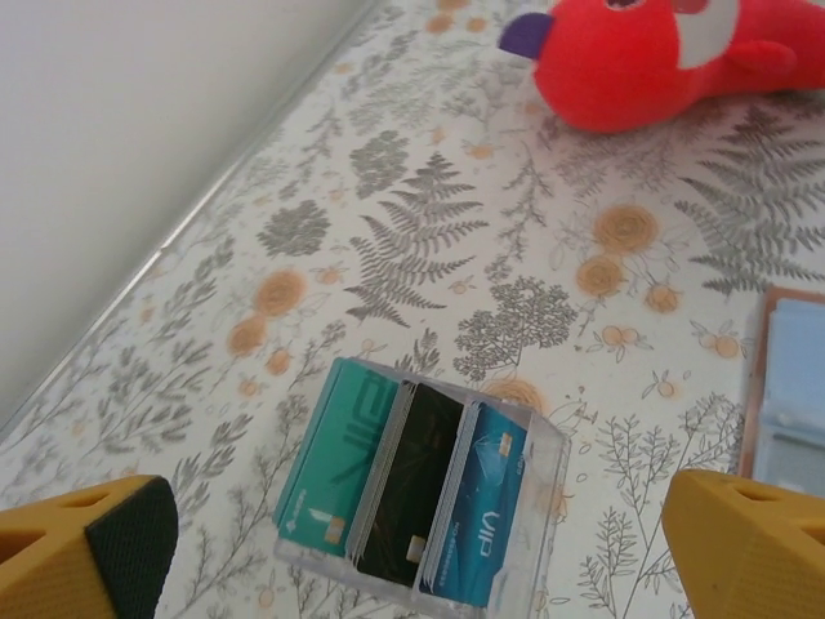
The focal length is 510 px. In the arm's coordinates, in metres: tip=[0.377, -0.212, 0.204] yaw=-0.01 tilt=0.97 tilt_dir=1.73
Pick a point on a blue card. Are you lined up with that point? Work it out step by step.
Blue card: at (471, 561)
Going straight down, the gripper lands at: (512, 555)
Offset right in the image ≈ -0.017 m
Offset up in the image ≈ -0.004 m
Image right, in the arm's axes = (cos(yaw), sin(yaw)) = (cos(-0.01), sin(-0.01)) = (1.000, -0.010)
Image up, in the arm's axes = (-sin(yaw), cos(yaw)) = (0.010, 1.000)
Move = offset right × image right + offset up × image up = -0.017 × (1.000, -0.010) + (-0.004) × (0.010, 1.000) = (-0.017, -0.004) m
Target = tip + move = (0.377, -0.212) + (-0.017, -0.004) = (0.360, -0.216) m
Length of the move = √((-0.017)² + (-0.004)²) = 0.017 m
Lined up (within 0.02 m)? 0.017 < 0.02, so yes
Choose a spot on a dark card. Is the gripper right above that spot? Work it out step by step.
Dark card: at (407, 503)
Going straight down, the gripper lands at: (512, 555)
Offset right in the image ≈ -0.043 m
Offset up in the image ≈ 0.021 m
Image right, in the arm's axes = (cos(yaw), sin(yaw)) = (cos(-0.01), sin(-0.01)) = (1.000, -0.010)
Image up, in the arm's axes = (-sin(yaw), cos(yaw)) = (0.010, 1.000)
Move = offset right × image right + offset up × image up = -0.043 × (1.000, -0.010) + 0.021 × (0.010, 1.000) = (-0.043, 0.021) m
Target = tip + move = (0.377, -0.212) + (-0.043, 0.021) = (0.334, -0.191) m
Length of the move = √((-0.043)² + 0.021²) = 0.048 m
Lined up (within 0.02 m)? 0.048 ≥ 0.02, so no
